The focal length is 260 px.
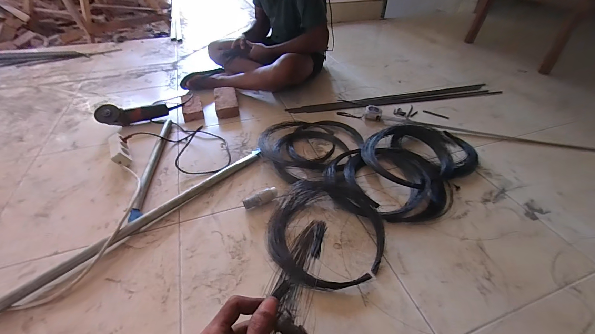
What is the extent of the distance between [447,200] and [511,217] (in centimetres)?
16.6

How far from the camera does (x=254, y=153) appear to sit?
962 millimetres

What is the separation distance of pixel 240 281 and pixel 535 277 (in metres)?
0.695

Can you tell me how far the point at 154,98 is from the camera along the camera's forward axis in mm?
1282

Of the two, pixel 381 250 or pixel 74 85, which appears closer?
pixel 381 250

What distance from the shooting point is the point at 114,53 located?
1667mm

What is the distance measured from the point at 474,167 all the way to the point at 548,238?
26.2 centimetres

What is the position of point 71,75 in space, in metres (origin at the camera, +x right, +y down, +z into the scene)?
(-1.237, -0.500, 1.429)

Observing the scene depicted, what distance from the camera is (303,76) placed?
1.216 m

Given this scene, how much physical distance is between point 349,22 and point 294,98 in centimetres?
99.5

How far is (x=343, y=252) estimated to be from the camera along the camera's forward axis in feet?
2.184

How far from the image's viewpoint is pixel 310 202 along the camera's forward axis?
31.29 inches

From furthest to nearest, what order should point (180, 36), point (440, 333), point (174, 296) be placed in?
point (180, 36) > point (174, 296) > point (440, 333)

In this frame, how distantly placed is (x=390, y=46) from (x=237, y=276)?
5.068 feet

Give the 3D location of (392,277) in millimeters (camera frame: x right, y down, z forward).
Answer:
(230, 269, 635)

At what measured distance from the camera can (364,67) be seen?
1440mm

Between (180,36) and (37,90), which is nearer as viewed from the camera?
(37,90)

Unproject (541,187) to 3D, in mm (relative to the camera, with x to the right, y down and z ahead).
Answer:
(726, 60, 779)

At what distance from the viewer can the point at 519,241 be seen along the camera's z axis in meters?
0.669

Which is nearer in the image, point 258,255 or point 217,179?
point 258,255

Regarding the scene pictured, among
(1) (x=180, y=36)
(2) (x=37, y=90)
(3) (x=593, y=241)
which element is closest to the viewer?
(3) (x=593, y=241)

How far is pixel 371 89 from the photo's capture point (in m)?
1.250

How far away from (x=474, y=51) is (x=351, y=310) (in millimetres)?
1502
